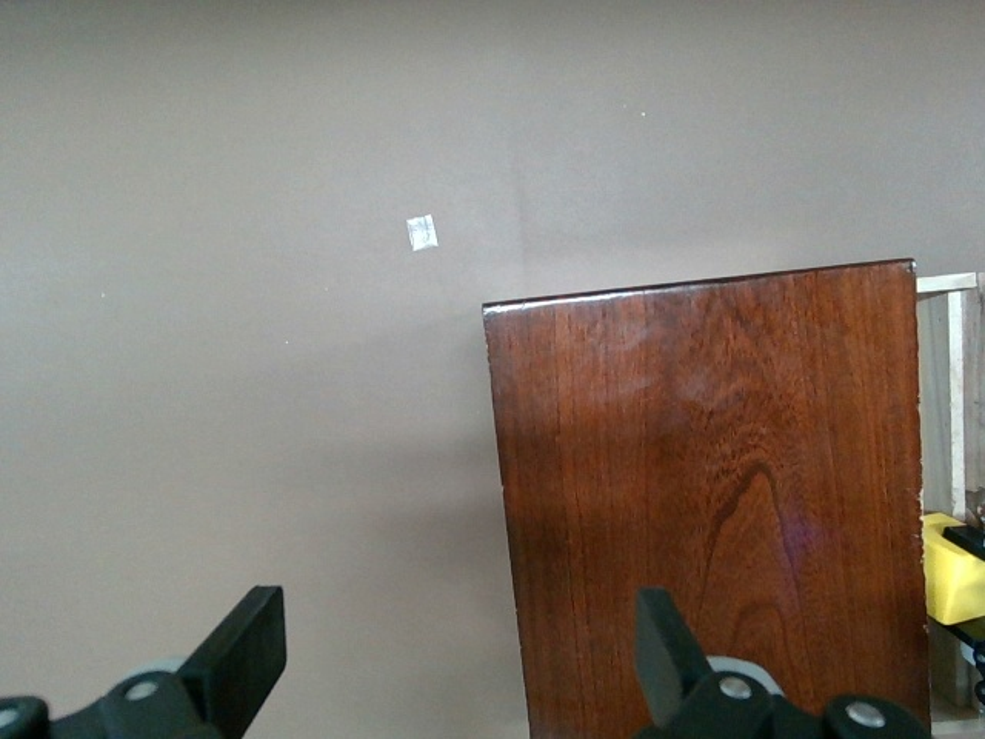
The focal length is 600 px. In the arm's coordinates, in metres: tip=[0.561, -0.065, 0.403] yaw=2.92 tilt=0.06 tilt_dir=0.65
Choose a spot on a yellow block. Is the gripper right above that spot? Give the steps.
Yellow block: pixel (956, 573)
Going straight down, the gripper lands at: (492, 434)
Gap right in the picture ≈ 0.294 m
Gap up in the picture ≈ -0.100 m
Picture right, in the arm's axes = (cos(yaw), sin(yaw)) = (cos(2.92), sin(2.92)) = (-0.976, 0.220)
Picture up, in the arm's axes = (-sin(yaw), cos(yaw)) = (-0.220, -0.976)
Move = gap right × picture right + gap up × picture up = 0.294 × (-0.976, 0.220) + (-0.100) × (-0.220, -0.976) = (-0.265, 0.162) m
Target = tip + move = (0.561, -0.065) + (-0.265, 0.162) = (0.296, 0.097) m
Length of the move = √((-0.265)² + 0.162²) = 0.311 m
Lined up (within 0.02 m)? 0.311 ≥ 0.02, so no
